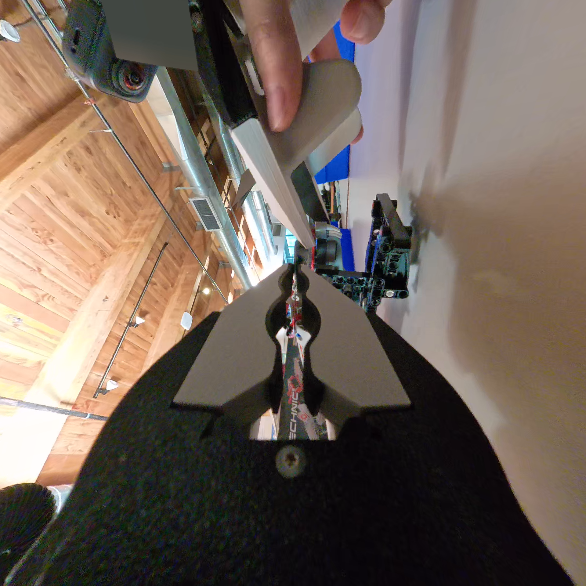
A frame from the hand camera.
- For this image, determine the depth of pixel 59,202.
- 8.2 feet
- how far away is pixel 322,146 from the camera in this shot
- 0.6 feet
- Distance of pixel 50,466 from the lens?
- 7.6 feet
- Relative to the camera, is pixel 5,231 farther off than pixel 417,450?
- yep
- What's the depth to pixel 24,406?
- 5.7 feet
- Estimate the camera's range to pixel 394,229.
- 0.5 feet
